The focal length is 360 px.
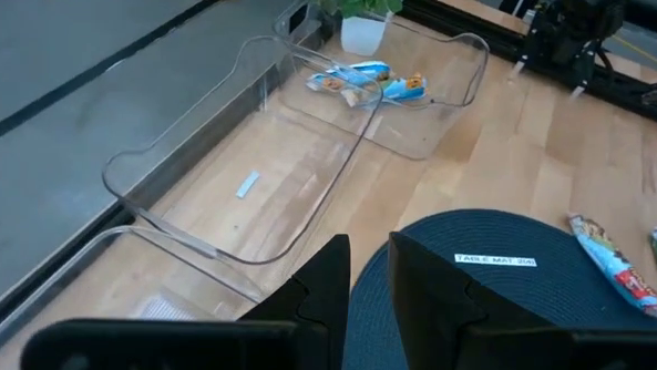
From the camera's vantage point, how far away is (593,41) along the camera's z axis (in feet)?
1.96

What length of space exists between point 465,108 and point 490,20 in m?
0.29

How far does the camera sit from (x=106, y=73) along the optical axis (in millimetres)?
1746

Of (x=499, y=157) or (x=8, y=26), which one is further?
(x=8, y=26)

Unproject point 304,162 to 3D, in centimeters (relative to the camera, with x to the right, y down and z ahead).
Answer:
(-3.1, -2.9, 45.5)

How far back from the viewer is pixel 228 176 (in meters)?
0.42

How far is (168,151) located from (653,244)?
0.60m

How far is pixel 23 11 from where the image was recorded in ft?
6.36

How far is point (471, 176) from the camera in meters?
0.48

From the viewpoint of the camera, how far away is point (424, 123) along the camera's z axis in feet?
1.73

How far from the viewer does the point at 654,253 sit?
445mm

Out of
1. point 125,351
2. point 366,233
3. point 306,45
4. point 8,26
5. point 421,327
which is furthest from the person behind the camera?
point 8,26

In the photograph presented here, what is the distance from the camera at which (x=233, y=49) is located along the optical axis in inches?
77.64

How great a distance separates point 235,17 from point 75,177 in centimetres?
133.0

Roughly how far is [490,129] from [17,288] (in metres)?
0.60

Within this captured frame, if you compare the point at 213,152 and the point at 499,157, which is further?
the point at 499,157

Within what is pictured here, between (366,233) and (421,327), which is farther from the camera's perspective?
(366,233)

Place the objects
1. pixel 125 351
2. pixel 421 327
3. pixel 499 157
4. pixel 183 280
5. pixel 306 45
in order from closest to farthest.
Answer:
pixel 125 351, pixel 421 327, pixel 183 280, pixel 499 157, pixel 306 45

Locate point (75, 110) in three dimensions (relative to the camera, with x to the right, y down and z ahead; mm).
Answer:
(-1135, -336, 1586)

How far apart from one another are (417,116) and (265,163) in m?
0.24

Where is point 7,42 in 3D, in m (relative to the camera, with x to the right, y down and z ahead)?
(-1.617, -0.716, 1.776)

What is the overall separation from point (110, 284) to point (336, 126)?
1.066ft

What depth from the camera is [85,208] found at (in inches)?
52.10
